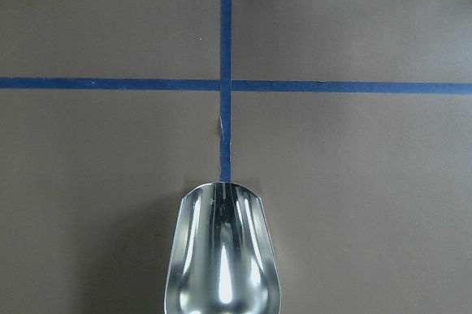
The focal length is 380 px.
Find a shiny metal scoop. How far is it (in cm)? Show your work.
Position in the image: (223, 296)
Edge pixels: (168, 272), (276, 272)
Size in the image = 276 − 168 = 108 px
Real size ≈ 9.2 cm
Depth = focal length × real size ÷ size in the image = 380 × 9.2 ÷ 108 = 32.4 cm
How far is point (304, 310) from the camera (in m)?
0.354
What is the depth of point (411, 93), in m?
0.353
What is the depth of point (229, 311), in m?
0.323
